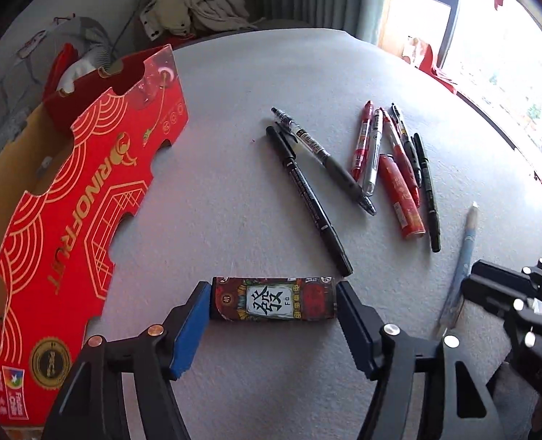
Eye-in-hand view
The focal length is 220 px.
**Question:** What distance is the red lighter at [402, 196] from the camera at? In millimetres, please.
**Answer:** 145 millimetres

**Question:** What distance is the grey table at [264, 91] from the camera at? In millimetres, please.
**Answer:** 240 millimetres

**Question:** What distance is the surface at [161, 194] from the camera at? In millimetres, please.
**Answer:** 161 millimetres

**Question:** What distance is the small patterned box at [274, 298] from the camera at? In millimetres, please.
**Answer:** 110 millimetres

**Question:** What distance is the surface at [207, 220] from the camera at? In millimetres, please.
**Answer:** 148 millimetres

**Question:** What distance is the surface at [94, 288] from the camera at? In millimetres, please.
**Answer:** 105 millimetres

